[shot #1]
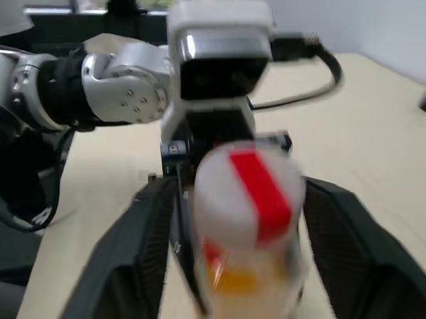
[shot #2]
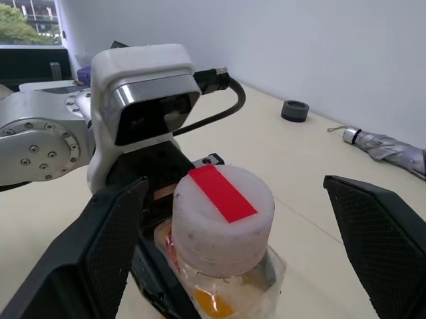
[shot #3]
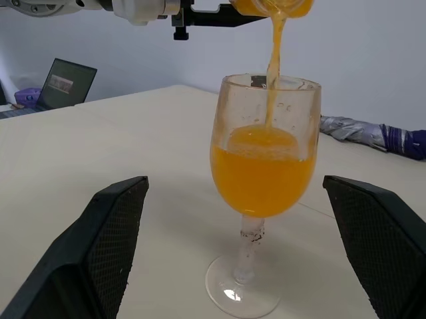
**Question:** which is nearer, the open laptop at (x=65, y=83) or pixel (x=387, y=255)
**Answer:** Pixel (x=387, y=255).

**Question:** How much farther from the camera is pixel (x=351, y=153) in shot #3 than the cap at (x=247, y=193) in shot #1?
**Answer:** 394 millimeters.

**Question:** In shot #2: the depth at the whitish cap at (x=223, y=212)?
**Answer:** Approximately 95 millimeters.

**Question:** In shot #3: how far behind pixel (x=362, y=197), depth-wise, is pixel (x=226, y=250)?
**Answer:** Approximately 181 millimeters.

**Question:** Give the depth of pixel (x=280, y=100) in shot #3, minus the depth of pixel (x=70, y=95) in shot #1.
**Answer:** -76 millimeters.

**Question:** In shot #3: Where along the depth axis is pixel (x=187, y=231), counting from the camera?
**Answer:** Approximately 280 millimeters.

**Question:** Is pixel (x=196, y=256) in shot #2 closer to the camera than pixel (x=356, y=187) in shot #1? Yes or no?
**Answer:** Yes.

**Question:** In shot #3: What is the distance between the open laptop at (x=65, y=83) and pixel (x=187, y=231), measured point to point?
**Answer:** Approximately 871 millimeters.

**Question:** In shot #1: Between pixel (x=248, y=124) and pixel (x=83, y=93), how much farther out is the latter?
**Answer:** Approximately 56 millimeters.

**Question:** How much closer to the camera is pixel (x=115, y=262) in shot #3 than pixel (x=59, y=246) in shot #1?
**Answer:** 191 millimeters.

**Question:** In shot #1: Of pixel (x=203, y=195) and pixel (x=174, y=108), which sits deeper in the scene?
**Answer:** Pixel (x=174, y=108).

